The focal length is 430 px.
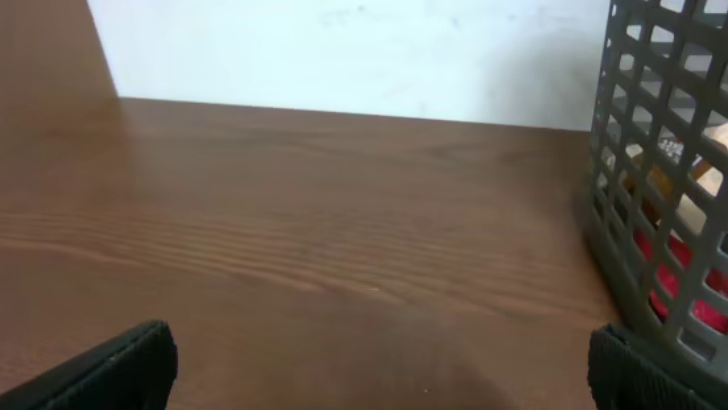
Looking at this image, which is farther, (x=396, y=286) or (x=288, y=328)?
(x=396, y=286)

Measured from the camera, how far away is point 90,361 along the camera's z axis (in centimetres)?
7.6

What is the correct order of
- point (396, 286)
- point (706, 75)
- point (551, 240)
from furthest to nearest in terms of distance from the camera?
point (551, 240) → point (396, 286) → point (706, 75)

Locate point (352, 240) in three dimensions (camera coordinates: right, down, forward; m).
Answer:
(-0.010, 0.032, 0.389)

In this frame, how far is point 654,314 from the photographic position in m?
0.251

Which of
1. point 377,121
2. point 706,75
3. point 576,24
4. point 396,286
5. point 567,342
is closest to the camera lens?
point 706,75

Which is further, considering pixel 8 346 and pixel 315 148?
pixel 315 148

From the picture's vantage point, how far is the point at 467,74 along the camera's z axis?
56.8cm

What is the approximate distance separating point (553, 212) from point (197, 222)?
347 millimetres

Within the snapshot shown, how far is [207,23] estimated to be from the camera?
609mm

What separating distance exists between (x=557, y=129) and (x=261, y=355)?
0.485m

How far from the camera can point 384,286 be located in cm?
34.1

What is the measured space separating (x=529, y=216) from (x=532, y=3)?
10.88 inches

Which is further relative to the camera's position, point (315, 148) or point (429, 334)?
point (315, 148)

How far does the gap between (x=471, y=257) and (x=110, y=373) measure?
1.048 ft

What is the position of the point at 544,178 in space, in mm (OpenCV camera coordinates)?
(202, -30, 471)

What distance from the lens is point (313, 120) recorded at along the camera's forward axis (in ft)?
2.017

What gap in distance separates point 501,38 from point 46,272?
54.1cm

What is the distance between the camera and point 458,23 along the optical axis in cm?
53.5

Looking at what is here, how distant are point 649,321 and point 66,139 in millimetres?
673

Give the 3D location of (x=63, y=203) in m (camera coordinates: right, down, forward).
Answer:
(-0.307, -0.001, 0.448)

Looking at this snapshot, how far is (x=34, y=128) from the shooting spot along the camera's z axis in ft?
1.891

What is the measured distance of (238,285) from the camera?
0.346m
